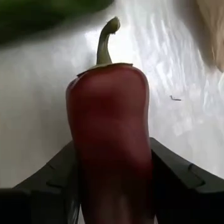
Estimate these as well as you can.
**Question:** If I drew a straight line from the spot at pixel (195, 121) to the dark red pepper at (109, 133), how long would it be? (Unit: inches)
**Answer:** Straight line: 3.8 in.

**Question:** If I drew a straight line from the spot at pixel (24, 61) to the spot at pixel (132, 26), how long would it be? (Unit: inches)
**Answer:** Straight line: 2.9 in.

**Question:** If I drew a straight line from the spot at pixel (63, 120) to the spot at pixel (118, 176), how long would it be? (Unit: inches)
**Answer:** Straight line: 2.8 in.

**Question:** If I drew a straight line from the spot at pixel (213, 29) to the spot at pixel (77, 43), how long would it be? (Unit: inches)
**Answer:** Straight line: 3.3 in.

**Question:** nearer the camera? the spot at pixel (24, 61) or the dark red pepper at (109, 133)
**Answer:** The dark red pepper at (109, 133) sits closer.

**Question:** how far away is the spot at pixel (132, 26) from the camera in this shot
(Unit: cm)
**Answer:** It's roughly 13.4 cm from the lens.

